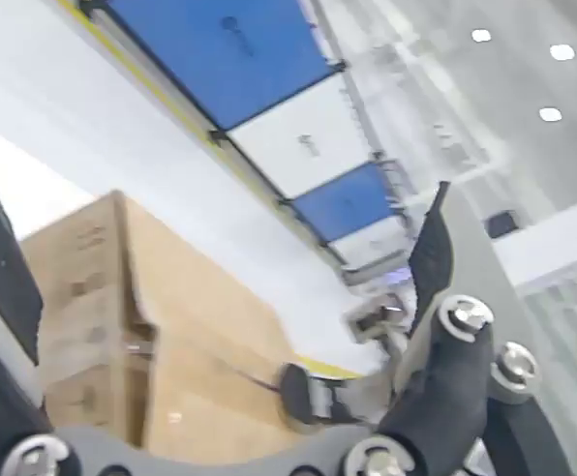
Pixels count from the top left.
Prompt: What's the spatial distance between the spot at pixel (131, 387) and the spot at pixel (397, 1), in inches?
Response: My estimate is 349.9 in.

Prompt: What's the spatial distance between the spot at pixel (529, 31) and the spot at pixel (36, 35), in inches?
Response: My estimate is 280.5 in.

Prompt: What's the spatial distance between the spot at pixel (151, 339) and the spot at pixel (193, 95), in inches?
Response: My estimate is 122.5 in.

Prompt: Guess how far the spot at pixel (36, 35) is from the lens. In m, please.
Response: It's 1.737 m away.

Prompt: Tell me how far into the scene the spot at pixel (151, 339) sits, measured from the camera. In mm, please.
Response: Roughly 311 mm.

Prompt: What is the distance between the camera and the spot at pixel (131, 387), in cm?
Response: Roughly 28.4 cm.

